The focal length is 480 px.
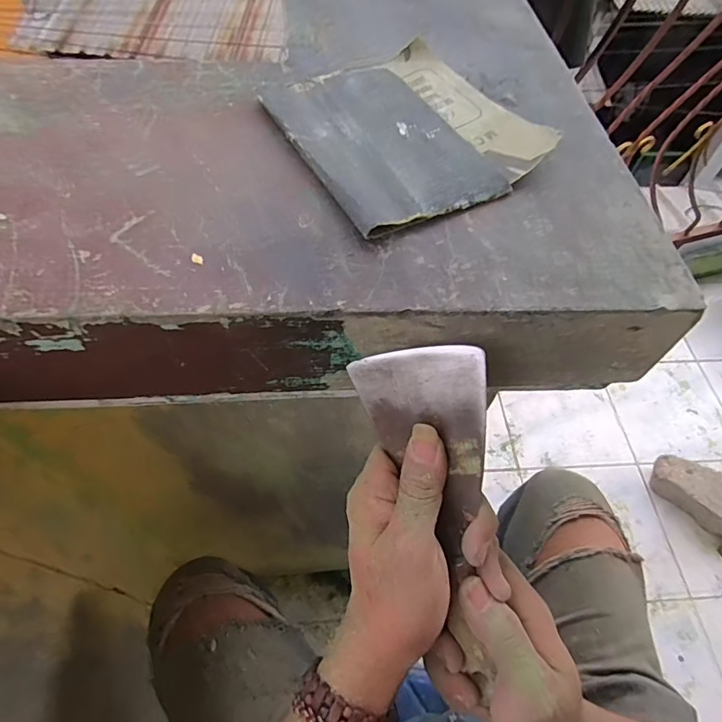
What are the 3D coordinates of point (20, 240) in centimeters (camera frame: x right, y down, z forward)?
(-16.2, -5.7, 22.8)

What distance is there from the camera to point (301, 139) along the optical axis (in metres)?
0.269

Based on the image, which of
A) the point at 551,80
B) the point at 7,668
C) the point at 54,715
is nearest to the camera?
the point at 551,80

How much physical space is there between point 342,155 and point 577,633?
465 millimetres

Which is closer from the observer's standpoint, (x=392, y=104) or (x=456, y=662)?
(x=456, y=662)

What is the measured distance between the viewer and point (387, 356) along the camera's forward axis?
24.1cm

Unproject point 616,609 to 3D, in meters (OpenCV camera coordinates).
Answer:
(0.249, 0.242, 0.468)

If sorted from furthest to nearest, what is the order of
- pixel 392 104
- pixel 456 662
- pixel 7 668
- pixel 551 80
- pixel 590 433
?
pixel 590 433
pixel 7 668
pixel 551 80
pixel 392 104
pixel 456 662

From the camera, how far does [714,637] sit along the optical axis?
3.191ft

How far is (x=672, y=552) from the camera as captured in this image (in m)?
1.046

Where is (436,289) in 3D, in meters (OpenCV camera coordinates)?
(0.035, -0.033, 0.223)

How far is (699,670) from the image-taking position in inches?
36.92

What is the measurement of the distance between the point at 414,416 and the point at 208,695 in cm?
37.0

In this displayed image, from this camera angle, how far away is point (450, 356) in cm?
22.8

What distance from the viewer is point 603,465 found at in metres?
1.151

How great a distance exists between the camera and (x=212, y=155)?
0.868ft

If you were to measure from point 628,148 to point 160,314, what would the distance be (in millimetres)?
1317

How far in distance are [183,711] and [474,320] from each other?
467 mm

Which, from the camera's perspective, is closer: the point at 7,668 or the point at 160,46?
the point at 160,46

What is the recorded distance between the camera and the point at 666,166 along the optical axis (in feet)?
4.393

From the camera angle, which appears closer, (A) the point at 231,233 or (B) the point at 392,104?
(A) the point at 231,233

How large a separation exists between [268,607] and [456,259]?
43.9 cm

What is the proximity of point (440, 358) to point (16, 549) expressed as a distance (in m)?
0.428
